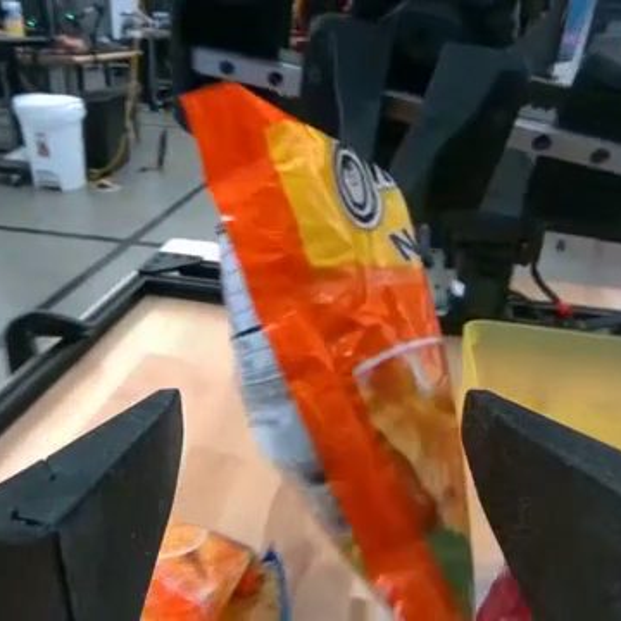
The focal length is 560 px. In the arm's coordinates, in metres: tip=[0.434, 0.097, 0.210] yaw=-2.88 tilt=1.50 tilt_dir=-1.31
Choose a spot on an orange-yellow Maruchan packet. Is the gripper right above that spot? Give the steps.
Orange-yellow Maruchan packet: pixel (313, 209)
Where the gripper would land: (325, 413)
Gap right in the image ≈ -0.004 m
Gap up in the image ≈ 0.009 m
Image right, in the arm's axes = (cos(yaw), sin(yaw)) = (cos(-2.88), sin(-2.88)) = (-0.966, -0.259)
Image up, in the arm's axes = (-sin(yaw), cos(yaw)) = (0.259, -0.966)
Move = gap right × image right + gap up × image up = -0.004 × (-0.966, -0.259) + 0.009 × (0.259, -0.966) = (0.006, -0.008) m
Target = tip + move = (0.434, 0.097) + (0.006, -0.008) = (0.440, 0.089) m
Length of the move = √(0.006² + (-0.008)²) = 0.010 m
Lined up (within 0.02 m)? 0.010 < 0.02, so yes
